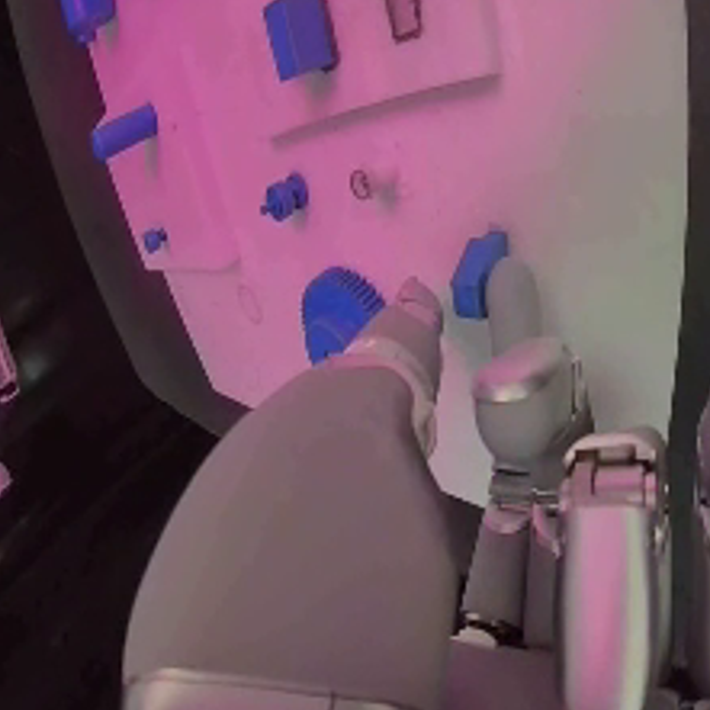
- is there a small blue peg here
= yes
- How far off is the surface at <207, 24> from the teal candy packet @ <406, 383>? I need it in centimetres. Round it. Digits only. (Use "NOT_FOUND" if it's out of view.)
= NOT_FOUND
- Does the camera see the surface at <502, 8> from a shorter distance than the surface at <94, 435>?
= yes
